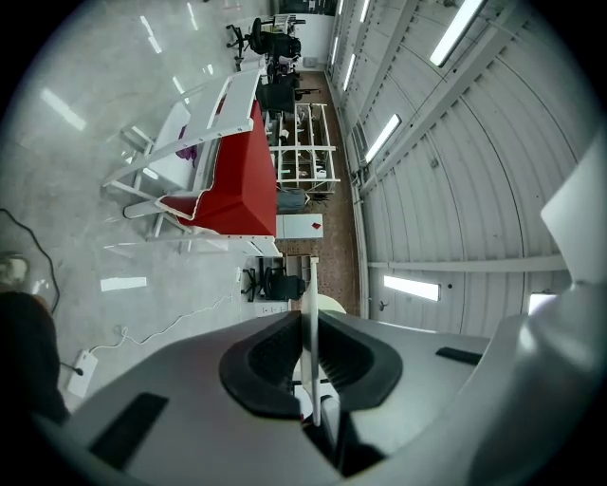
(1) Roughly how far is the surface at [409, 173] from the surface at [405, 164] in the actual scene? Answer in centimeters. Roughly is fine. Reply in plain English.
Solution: From the surface at [409, 173] to the surface at [405, 164] it is 19cm.
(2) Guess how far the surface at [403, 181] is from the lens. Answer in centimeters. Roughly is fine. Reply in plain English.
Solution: The camera is separated from the surface at [403, 181] by 198cm.
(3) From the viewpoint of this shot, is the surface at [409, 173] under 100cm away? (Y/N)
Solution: N
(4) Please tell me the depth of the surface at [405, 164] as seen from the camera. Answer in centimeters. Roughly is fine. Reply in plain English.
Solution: The surface at [405, 164] sits 190cm from the camera.
